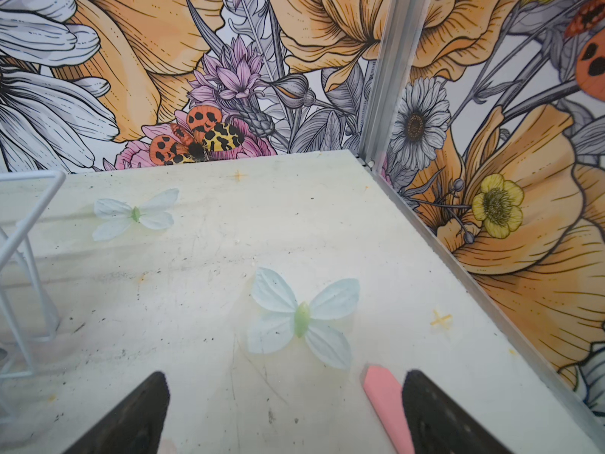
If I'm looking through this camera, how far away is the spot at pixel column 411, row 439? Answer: 8.4 centimetres
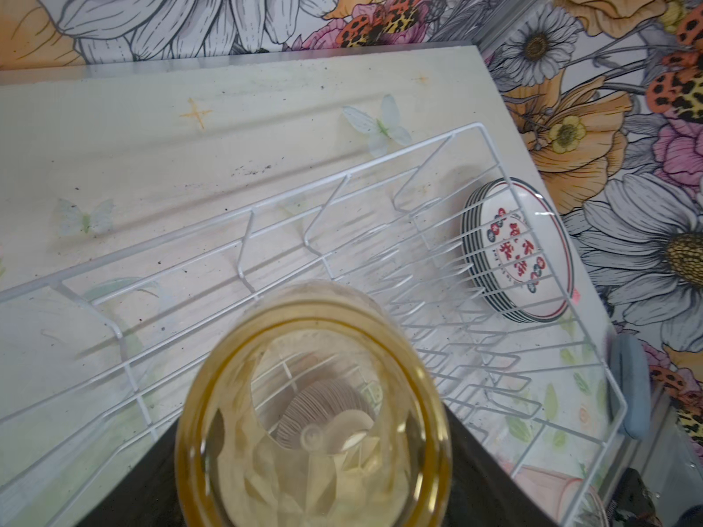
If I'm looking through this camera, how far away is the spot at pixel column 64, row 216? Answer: 22.0 centimetres
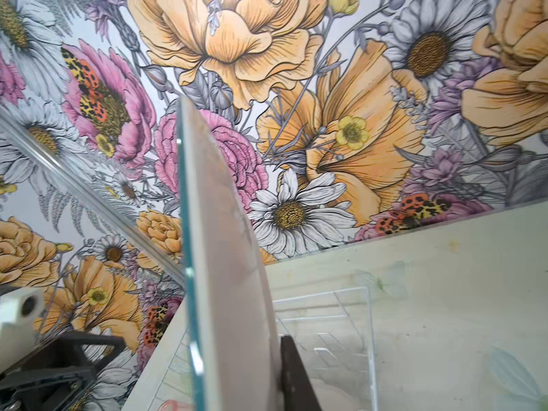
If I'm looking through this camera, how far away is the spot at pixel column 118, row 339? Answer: 28.1 centimetres
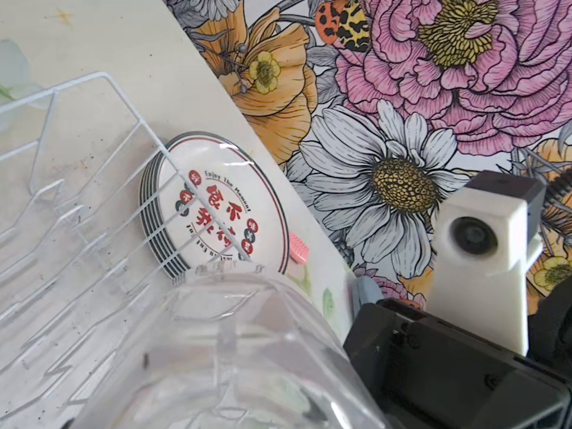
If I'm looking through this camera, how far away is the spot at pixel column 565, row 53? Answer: 54.0 centimetres
